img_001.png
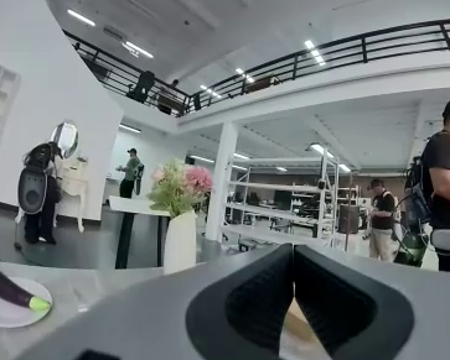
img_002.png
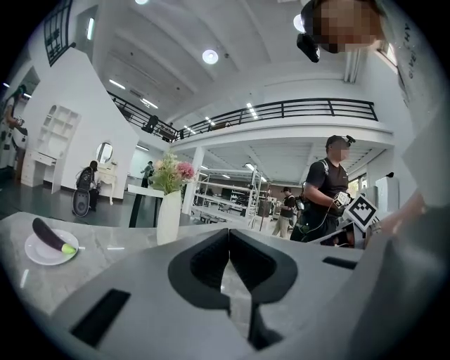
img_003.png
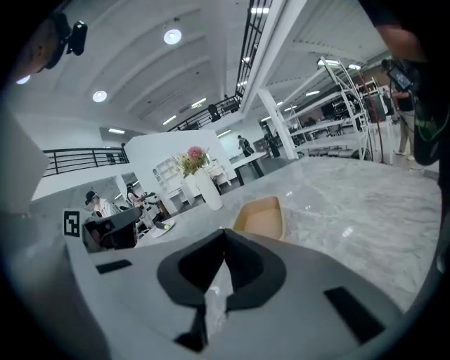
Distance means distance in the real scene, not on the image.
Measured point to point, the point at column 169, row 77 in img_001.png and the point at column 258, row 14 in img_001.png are 4.6 m apart.
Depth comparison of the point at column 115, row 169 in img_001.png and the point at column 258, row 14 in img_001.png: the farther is the point at column 115, row 169 in img_001.png.
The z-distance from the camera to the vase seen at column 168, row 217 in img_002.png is 0.3 m.
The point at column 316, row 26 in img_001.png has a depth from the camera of 3.4 m.
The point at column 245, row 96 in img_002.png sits 4.3 m from the camera.
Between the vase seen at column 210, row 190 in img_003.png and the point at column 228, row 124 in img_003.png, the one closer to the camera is the vase seen at column 210, row 190 in img_003.png.
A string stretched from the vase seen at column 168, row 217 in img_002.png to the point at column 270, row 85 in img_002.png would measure 4.5 m.
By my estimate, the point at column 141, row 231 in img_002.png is 0.3 m from the camera.
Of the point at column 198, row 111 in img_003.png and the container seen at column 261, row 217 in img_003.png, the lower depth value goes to the container seen at column 261, row 217 in img_003.png.
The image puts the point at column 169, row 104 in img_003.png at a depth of 5.4 m.
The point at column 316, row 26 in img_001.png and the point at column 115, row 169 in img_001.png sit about 6.5 m from each other.
